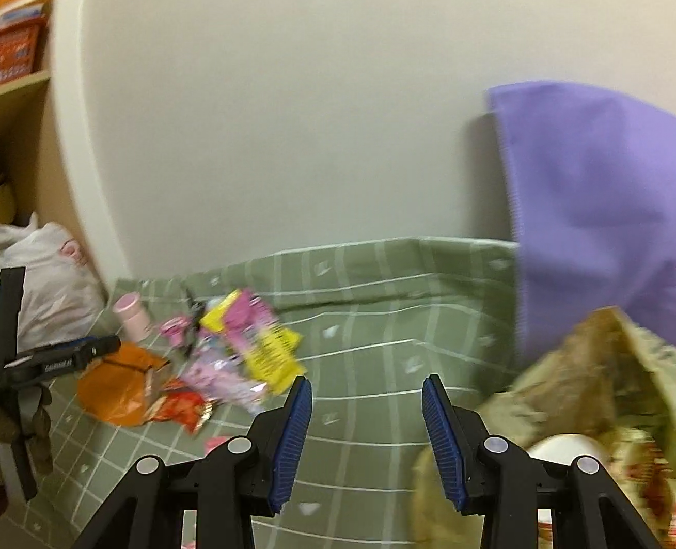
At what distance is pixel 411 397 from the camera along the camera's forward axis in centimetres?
27.1

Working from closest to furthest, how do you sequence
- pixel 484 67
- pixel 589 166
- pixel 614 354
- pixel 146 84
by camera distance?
pixel 614 354 < pixel 589 166 < pixel 484 67 < pixel 146 84

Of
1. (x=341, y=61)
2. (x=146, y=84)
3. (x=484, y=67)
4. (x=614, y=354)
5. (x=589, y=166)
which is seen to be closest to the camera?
(x=614, y=354)

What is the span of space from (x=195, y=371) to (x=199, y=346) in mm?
38

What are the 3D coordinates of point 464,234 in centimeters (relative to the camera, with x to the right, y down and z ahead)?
(14.2, -4.7, 34.2)

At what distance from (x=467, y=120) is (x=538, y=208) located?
117mm

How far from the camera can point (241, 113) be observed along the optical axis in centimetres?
32.9

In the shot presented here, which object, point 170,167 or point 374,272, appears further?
point 170,167

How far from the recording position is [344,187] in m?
0.350

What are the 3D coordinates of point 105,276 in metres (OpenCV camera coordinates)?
(-0.419, -0.009, 0.464)

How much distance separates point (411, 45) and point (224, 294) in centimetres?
39.5

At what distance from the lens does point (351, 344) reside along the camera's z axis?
1.077 ft

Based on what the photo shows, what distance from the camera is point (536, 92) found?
211mm

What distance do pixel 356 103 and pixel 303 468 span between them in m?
0.360

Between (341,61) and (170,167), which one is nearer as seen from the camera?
(341,61)

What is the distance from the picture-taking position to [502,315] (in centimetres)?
29.1

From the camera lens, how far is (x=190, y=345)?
412 millimetres

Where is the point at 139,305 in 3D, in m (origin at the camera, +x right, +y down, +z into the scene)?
(-0.324, 0.042, 0.446)

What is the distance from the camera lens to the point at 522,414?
14.5cm

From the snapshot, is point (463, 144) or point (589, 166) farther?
point (463, 144)

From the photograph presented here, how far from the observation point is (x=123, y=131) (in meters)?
0.366

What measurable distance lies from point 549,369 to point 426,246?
0.167 metres

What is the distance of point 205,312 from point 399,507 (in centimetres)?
36.1
